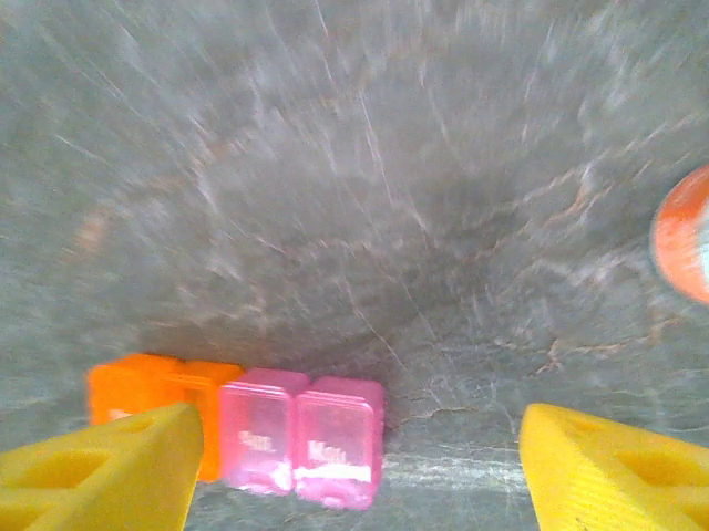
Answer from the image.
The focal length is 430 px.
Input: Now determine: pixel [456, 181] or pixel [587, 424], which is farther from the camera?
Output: Comparing how far pixel [456, 181] and pixel [587, 424] are from the camera, the farther is pixel [456, 181].
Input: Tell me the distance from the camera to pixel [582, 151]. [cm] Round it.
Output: The picture puts pixel [582, 151] at a depth of 14 centimeters.
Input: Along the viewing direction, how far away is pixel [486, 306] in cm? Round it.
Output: The distance between the lens and pixel [486, 306] is 15 centimeters.
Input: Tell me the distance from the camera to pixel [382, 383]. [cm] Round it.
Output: From the lens, pixel [382, 383] is about 16 centimeters away.
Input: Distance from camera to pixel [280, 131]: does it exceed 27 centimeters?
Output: no
